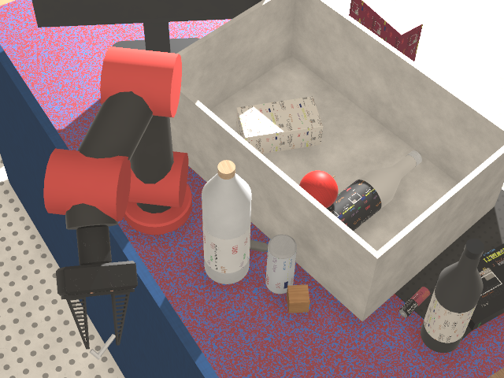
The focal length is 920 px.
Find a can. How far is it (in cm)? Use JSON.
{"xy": [280, 263], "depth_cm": 168.5}
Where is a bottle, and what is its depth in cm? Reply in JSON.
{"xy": [372, 192], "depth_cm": 183.1}
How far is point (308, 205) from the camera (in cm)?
165.0
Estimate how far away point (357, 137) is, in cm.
201.1
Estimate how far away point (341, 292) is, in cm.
174.2
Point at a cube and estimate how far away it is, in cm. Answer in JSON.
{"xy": [298, 298], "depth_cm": 172.8}
